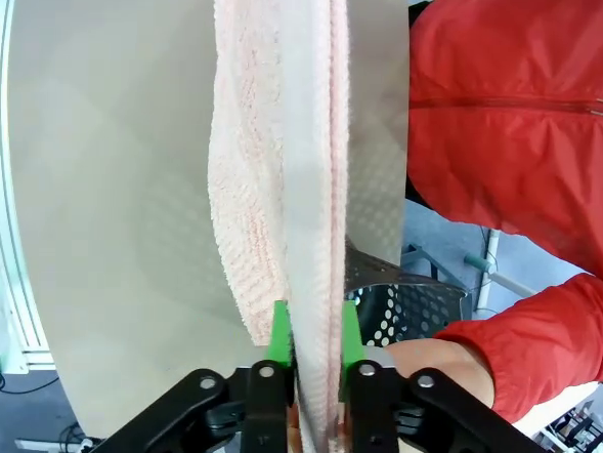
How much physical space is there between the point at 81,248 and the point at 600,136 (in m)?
0.64

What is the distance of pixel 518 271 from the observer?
2.03m

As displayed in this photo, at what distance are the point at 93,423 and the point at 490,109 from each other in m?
0.79

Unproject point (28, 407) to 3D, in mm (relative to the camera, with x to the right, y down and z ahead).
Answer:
(-1394, 915, 1348)

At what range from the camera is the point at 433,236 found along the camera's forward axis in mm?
1746

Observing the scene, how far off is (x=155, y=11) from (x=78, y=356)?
0.52m

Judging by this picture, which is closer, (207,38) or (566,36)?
(566,36)

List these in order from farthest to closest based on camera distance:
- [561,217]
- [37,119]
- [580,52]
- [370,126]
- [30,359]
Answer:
[30,359]
[370,126]
[37,119]
[561,217]
[580,52]

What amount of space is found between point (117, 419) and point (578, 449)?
151.53 inches

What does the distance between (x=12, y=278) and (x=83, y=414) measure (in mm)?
289

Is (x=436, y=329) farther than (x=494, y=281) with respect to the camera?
No

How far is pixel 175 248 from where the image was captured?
0.50m

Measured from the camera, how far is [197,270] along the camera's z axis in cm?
51.7

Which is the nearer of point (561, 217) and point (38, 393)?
point (561, 217)

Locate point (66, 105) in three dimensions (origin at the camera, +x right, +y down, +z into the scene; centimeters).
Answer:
(-31.1, -16.1, 40.2)

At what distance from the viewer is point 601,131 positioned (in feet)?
0.89

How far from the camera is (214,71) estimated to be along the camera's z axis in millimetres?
455

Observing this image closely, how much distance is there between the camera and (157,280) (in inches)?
19.76

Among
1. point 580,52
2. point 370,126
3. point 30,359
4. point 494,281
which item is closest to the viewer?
point 580,52

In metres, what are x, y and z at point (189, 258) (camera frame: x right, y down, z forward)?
(-0.159, 0.046, 0.509)

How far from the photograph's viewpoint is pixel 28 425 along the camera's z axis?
1366 millimetres

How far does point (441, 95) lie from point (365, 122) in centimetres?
12.1

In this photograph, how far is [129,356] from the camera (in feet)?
1.69
